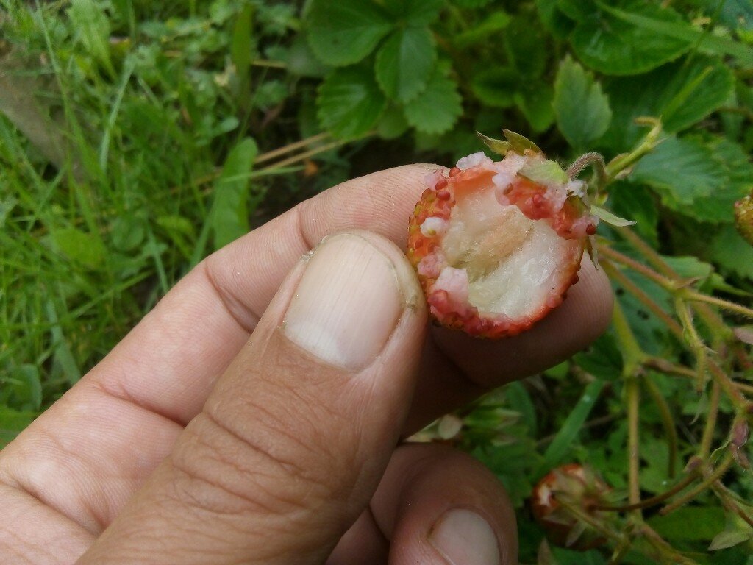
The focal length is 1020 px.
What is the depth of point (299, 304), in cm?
10.9
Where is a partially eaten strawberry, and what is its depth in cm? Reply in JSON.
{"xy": [498, 240], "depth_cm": 11.8}
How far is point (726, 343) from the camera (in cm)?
12.6
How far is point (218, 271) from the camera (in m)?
0.150
